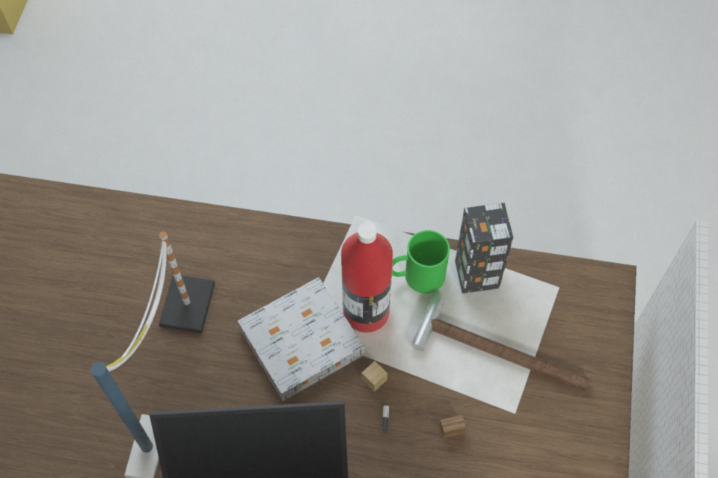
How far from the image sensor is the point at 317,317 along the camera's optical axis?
72.18 inches

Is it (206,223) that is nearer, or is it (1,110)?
(206,223)

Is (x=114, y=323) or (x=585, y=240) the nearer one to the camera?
(x=114, y=323)

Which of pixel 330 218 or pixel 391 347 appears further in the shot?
pixel 330 218

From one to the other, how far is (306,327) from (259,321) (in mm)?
86

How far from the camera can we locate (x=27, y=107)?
2.865 meters

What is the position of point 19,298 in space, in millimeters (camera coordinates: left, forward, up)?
(646, 1898, -113)

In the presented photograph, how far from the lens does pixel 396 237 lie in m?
1.960

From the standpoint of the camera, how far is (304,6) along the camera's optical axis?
3.046 meters

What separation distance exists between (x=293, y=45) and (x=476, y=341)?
1.436m

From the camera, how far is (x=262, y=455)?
5.450ft

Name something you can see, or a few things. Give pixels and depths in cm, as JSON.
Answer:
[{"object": "mug", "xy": [427, 255], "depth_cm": 192.1}, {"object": "bottle", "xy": [366, 278], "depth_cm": 166.5}]

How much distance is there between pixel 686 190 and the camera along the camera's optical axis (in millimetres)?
2725

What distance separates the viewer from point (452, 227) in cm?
267.1

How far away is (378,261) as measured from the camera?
1648 mm

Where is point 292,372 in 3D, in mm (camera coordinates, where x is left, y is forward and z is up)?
(118, 1782, -238)

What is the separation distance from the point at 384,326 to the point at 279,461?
0.338m

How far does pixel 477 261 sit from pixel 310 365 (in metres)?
0.352
